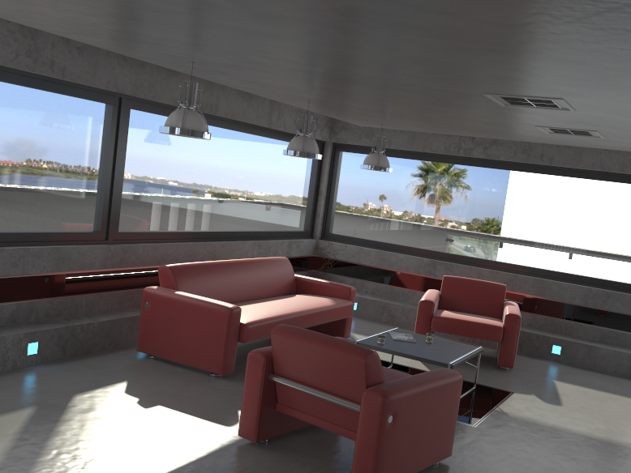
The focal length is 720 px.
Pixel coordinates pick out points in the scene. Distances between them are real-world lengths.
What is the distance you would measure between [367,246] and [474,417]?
4.75m

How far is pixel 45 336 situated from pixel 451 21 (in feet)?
15.3

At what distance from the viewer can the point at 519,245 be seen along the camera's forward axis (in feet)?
31.8

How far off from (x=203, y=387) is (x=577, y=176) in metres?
5.76

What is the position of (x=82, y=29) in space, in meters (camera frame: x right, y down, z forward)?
(-1.50, -1.33, 4.73)

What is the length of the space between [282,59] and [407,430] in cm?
255

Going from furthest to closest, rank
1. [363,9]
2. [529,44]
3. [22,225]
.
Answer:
[22,225], [529,44], [363,9]

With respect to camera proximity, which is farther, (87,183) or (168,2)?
(87,183)

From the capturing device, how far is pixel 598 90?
4301mm

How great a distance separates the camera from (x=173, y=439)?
16.2 feet

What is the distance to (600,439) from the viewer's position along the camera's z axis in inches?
237

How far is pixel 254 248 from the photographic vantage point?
9.51 meters

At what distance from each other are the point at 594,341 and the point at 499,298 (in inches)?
55.1

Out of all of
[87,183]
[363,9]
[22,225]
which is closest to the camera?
[363,9]

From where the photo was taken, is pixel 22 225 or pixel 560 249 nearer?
pixel 22 225

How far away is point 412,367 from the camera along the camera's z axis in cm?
774

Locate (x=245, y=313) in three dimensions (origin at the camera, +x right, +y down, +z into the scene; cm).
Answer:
(-68, 74, 696)

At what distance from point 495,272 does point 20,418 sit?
6.51 m

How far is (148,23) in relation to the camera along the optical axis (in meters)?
4.20

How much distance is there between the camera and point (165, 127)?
17.8 ft

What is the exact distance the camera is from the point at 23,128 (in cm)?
636

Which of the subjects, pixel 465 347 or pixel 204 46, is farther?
pixel 465 347

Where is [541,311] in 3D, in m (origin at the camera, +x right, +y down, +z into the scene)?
(2.99, 0.99, 9.38)
